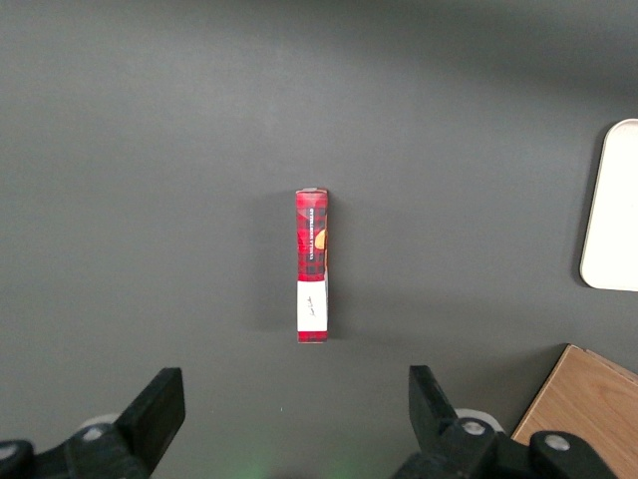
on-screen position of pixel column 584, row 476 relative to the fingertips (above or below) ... below
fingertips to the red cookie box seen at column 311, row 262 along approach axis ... 0.361 m
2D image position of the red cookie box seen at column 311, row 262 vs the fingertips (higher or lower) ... higher
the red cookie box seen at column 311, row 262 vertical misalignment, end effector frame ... down 0.032 m
